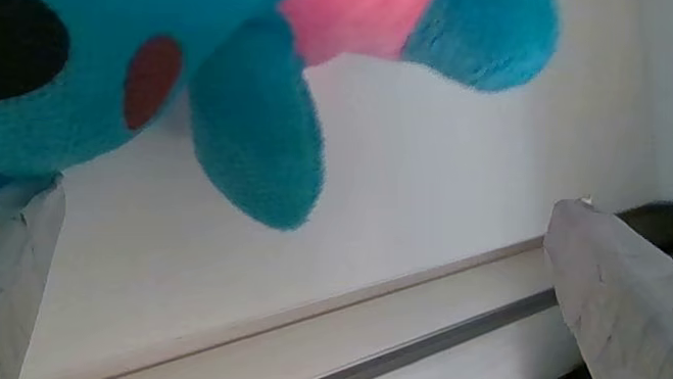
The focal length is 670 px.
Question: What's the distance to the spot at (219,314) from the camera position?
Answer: 0.198 m

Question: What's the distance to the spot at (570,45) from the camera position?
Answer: 0.301 m

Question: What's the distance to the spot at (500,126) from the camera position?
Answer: 0.274 m

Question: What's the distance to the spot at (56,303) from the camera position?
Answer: 0.169 m

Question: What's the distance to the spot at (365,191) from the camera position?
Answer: 0.234 m

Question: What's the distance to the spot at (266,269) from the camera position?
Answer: 0.209 m

